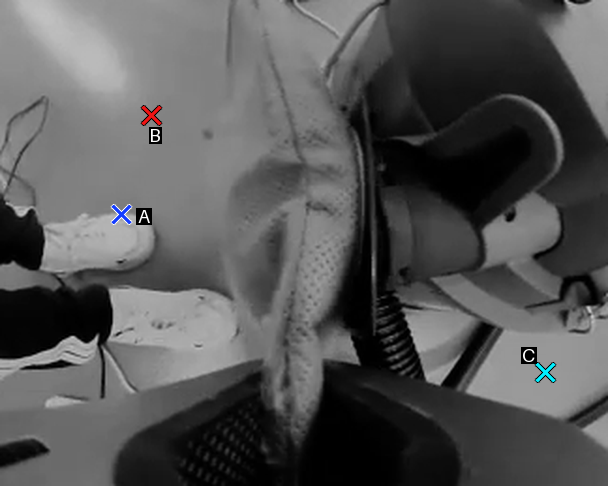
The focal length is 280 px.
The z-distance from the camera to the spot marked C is 0.462 m.
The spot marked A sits 0.456 m from the camera.
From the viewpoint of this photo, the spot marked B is 0.517 m away.
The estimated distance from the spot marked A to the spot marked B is 0.226 m.
